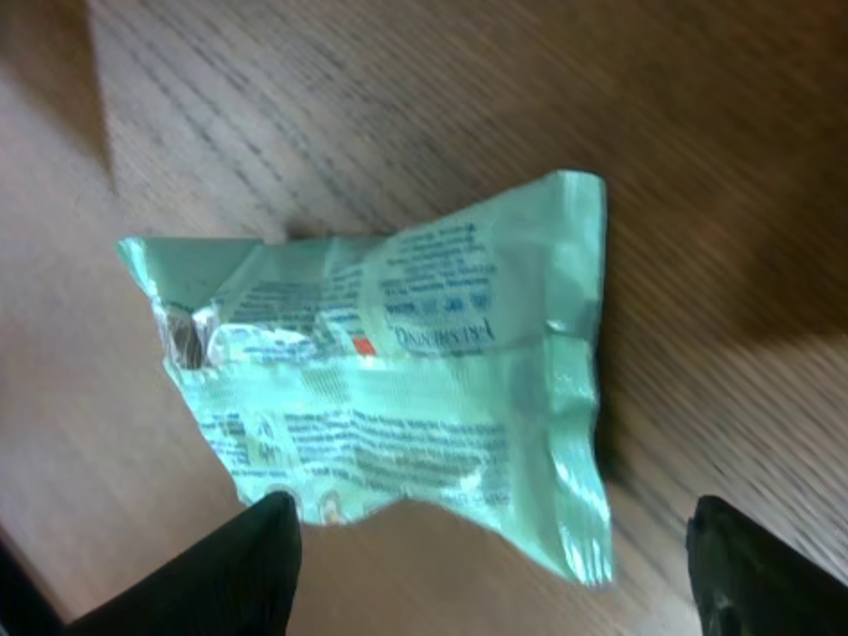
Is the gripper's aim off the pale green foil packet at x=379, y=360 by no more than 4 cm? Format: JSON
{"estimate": true}
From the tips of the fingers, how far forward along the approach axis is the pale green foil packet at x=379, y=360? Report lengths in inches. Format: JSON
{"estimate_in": 1.4}
